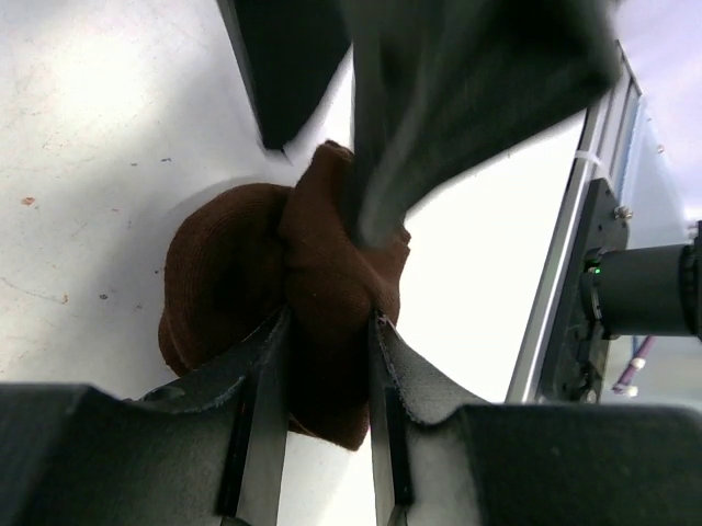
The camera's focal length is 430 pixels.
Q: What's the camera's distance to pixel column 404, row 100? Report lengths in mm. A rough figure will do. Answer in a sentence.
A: The distance between the lens and pixel column 404, row 100 is 68 mm.
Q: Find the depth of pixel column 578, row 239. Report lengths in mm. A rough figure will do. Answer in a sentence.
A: The camera is separated from pixel column 578, row 239 by 322 mm.
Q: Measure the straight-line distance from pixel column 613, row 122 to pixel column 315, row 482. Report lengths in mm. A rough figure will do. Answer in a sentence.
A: Pixel column 613, row 122 and pixel column 315, row 482 are 435 mm apart.
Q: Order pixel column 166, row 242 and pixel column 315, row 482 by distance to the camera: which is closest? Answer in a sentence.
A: Out of pixel column 166, row 242 and pixel column 315, row 482, closest to the camera is pixel column 166, row 242.
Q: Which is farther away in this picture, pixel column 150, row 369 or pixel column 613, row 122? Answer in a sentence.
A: When pixel column 150, row 369 and pixel column 613, row 122 are compared by camera distance, the farther is pixel column 613, row 122.
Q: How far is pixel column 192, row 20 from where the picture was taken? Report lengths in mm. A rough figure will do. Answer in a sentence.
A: The camera is separated from pixel column 192, row 20 by 147 mm.
